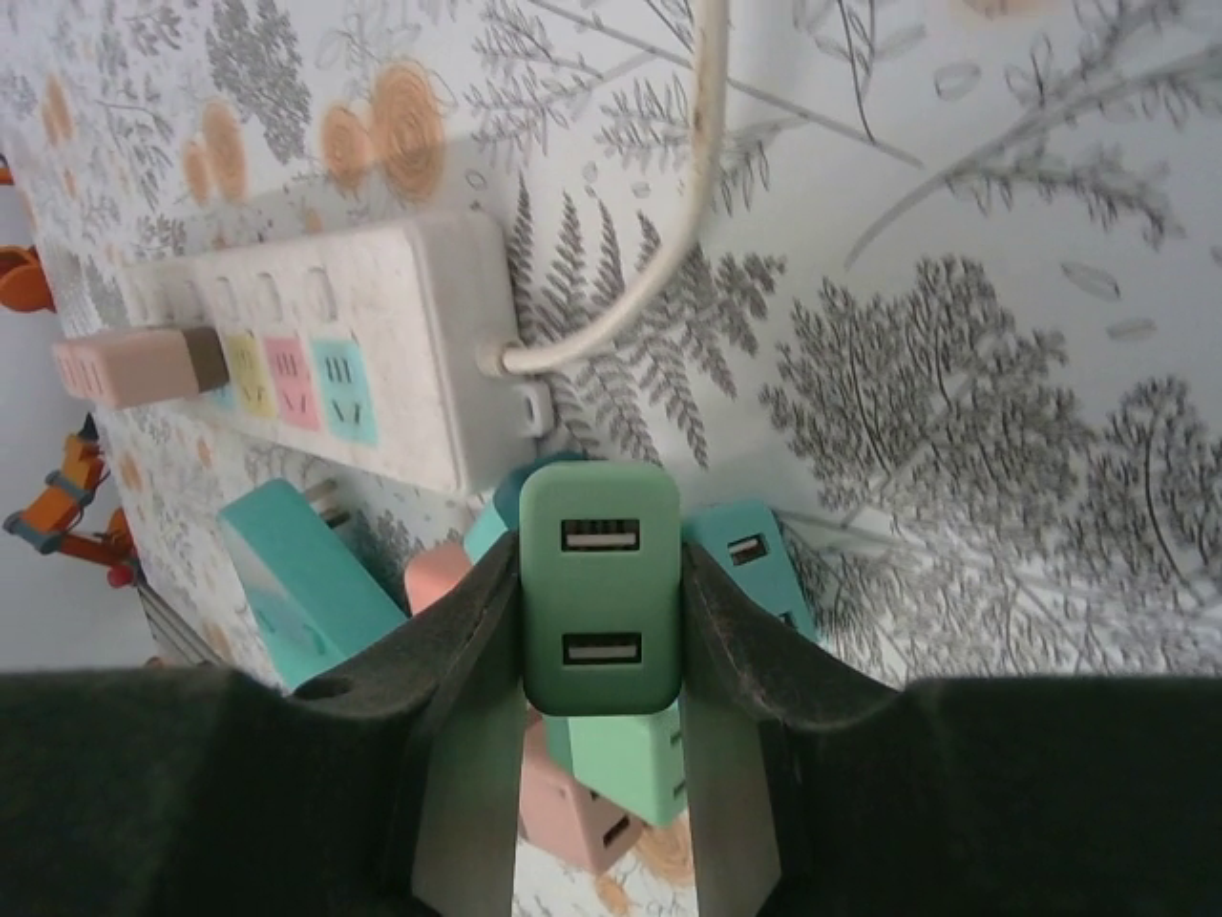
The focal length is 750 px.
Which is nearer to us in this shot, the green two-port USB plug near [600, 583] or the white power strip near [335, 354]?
The green two-port USB plug is nearer.
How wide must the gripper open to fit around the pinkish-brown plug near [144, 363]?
The pinkish-brown plug near [144, 363]: about 3.0 centimeters.
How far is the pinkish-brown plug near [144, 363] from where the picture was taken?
Estimated at 29.3 centimeters.
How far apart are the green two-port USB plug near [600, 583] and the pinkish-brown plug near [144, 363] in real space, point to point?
Just about 25.9 centimeters.
